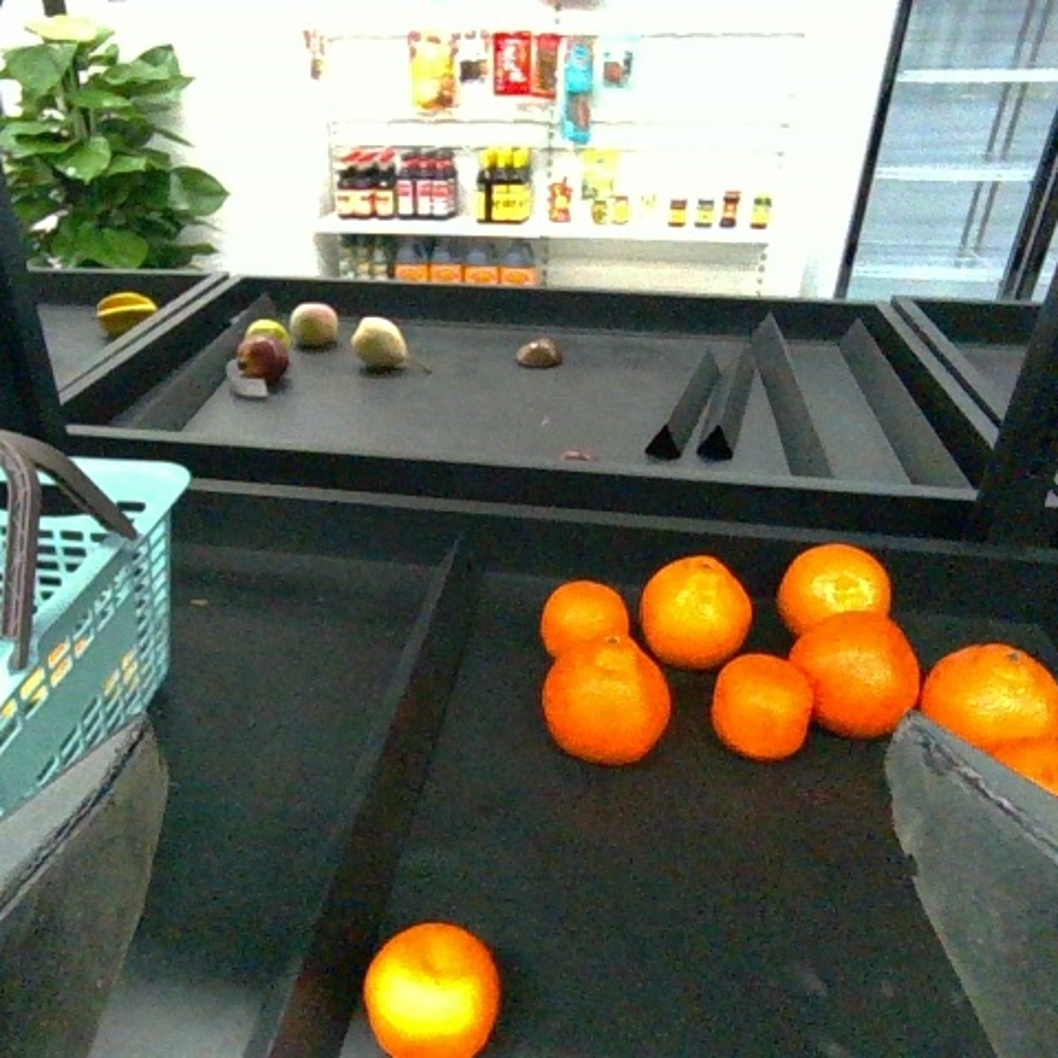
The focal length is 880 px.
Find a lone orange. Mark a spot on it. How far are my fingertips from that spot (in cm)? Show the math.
Where the fingertips would meet: at (504, 737), depth ~ 10.0 cm
Lone orange: at (430, 992), depth ~ 46.0 cm
Ahead = object depth - fingertip depth = 46.0 - 10.0 = 36.0 cm
Right of the fingertips ~ -1.0 cm
Down from the fingertips ~ 21.6 cm
Total distance = sqrt(ahead**2 + right**2 + down**2) = sqrt(36.0**2 + (-1.0)**2 + 21.6**2) = 42.0 cm
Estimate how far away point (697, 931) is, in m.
0.554
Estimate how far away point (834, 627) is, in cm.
69.3
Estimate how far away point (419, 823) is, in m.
0.637
